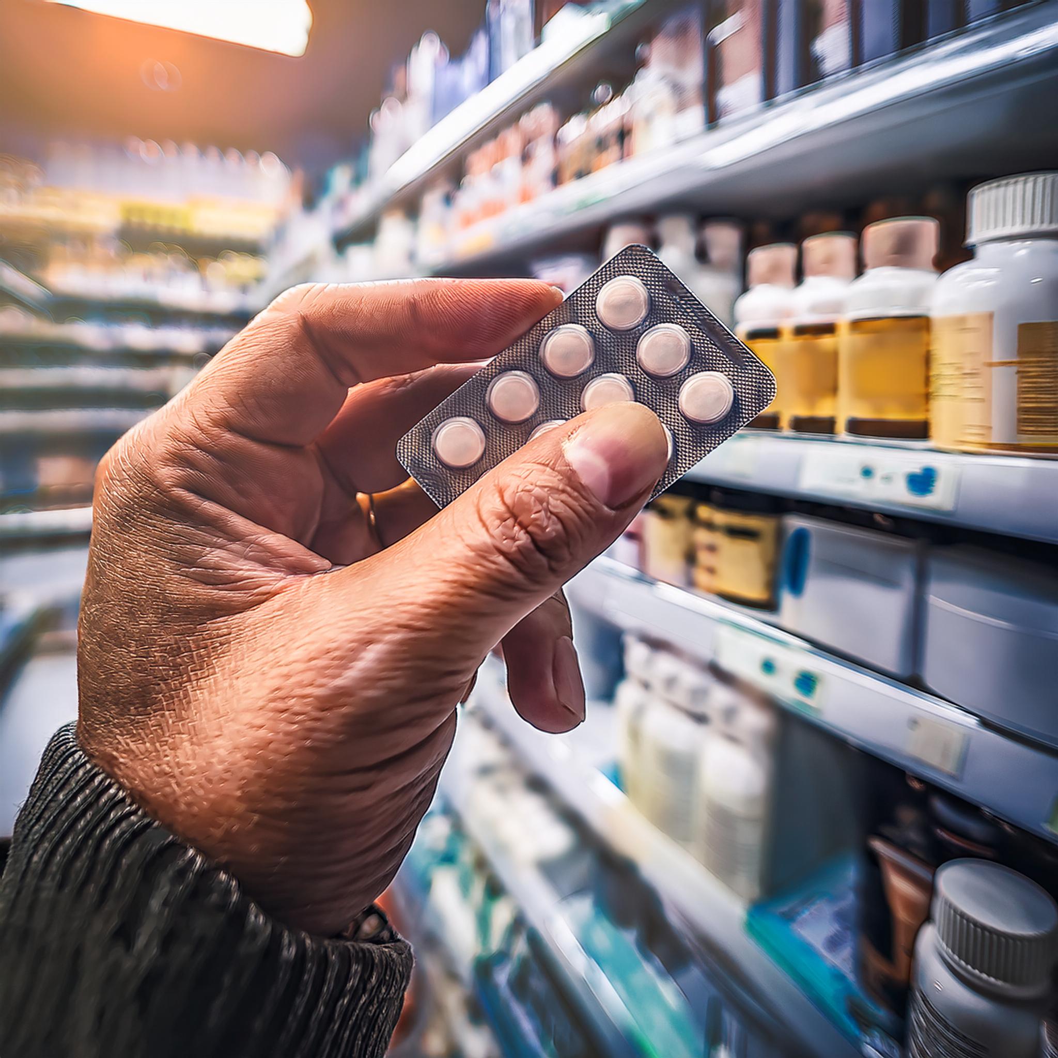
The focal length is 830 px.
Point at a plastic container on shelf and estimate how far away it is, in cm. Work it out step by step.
Location: (889, 331)
Edges: (876, 435), (901, 217)
Size in pixels = √((901 − 876)² + (435 − 217)²) = 219 px
Physical size ≈ 10.8 cm
Distance = focal length × physical size ÷ size in pixels = 830 × 10.8 ÷ 219 = 40.9 cm
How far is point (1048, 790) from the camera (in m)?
0.318
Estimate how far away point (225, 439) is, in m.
0.365
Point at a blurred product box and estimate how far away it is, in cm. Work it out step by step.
Location: (851, 590)
Edges: (785, 523), (914, 654)
Size in pixels = √((914 − 785)² + (654 − 523)²) = 184 px
Physical size ≈ 9.6 cm
Distance = focal length × physical size ÷ size in pixels = 830 × 9.6 ÷ 184 = 43.3 cm
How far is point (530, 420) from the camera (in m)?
0.355
